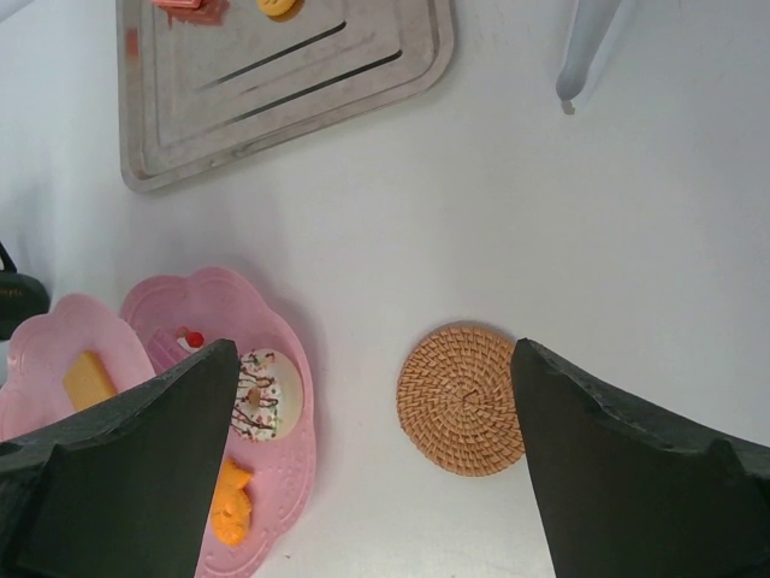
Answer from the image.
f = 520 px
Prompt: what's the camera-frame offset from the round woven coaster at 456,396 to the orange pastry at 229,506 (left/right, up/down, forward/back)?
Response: 170 mm to the left, 99 mm down, 58 mm forward

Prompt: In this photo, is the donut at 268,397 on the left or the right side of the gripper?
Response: left

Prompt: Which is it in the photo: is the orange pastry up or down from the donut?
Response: down

